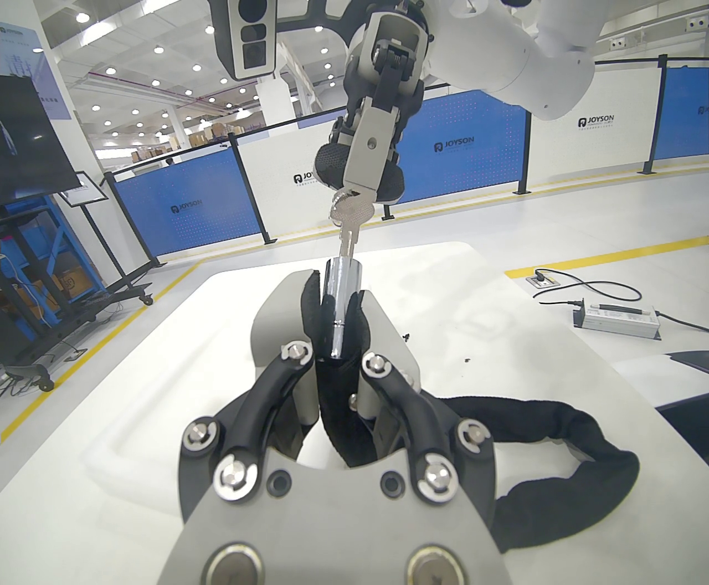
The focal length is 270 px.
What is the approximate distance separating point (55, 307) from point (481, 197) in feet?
13.836

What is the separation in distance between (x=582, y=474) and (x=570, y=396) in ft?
0.271

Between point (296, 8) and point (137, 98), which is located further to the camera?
point (137, 98)

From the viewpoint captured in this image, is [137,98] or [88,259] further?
[137,98]

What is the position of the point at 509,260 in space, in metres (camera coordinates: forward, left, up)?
(1.680, -1.102, 0.242)

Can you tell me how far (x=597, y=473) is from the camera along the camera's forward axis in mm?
155

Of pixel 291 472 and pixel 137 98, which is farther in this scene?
pixel 137 98

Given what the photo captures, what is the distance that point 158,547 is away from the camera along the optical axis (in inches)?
6.63

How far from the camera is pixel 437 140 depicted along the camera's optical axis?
2.577 m

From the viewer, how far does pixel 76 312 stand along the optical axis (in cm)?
198.2

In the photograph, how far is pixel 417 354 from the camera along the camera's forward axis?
0.302 metres

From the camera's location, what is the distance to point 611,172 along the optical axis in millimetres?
2639

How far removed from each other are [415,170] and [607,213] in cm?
167.2

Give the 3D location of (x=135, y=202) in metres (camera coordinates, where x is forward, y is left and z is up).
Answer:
(2.980, 2.375, 1.110)

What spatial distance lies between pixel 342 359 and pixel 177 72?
6.028 meters

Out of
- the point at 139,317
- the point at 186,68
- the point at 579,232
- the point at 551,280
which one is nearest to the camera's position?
the point at 551,280

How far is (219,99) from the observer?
4.875 meters

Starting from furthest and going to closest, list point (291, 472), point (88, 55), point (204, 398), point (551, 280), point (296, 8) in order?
point (88, 55) > point (551, 280) > point (204, 398) > point (296, 8) > point (291, 472)

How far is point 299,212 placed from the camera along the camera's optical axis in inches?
119.79

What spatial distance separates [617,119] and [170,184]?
15.590 ft

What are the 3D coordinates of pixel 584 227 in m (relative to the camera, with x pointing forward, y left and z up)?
(1.843, -1.795, 0.511)

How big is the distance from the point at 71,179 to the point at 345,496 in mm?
2920

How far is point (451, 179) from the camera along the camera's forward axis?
108.79 inches
